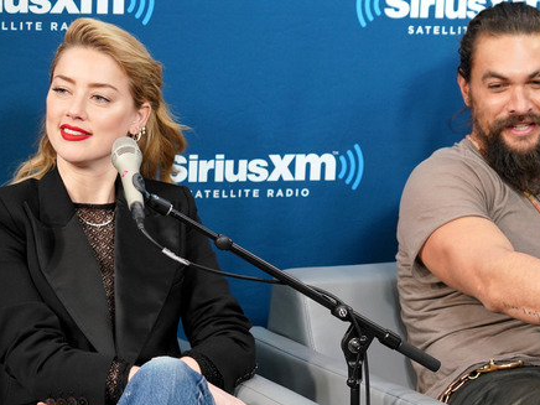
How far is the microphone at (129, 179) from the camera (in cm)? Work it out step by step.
Edges: (134, 139), (139, 227)
Physical size across the line of sight ≈ 16.4 cm
Size in pixels = √((139 - 134)² + (227 - 139)²) = 88 px
Focal length ≈ 1170 px
Distance = focal length × physical size / size in pixels = 1170 × 16.4 / 88 = 218.0 cm
